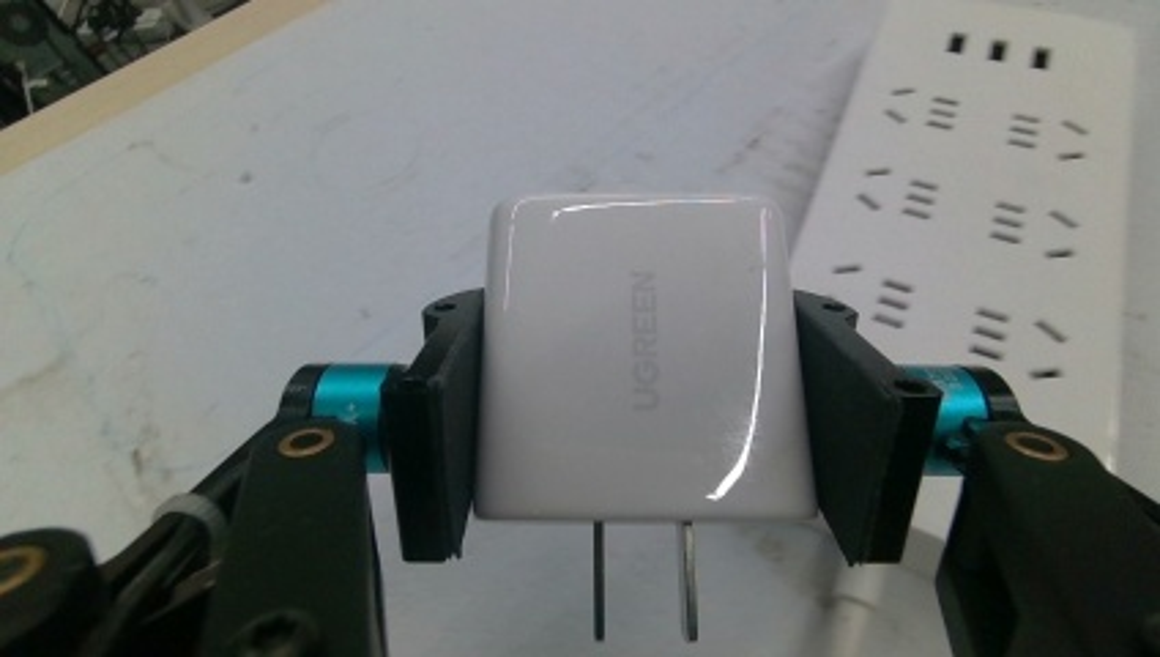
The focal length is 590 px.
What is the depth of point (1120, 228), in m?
0.17
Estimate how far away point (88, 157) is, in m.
0.28
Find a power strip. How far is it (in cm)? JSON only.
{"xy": [961, 239], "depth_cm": 17.5}
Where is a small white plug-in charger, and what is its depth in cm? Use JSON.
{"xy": [641, 420], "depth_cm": 8.0}
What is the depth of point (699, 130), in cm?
24.9
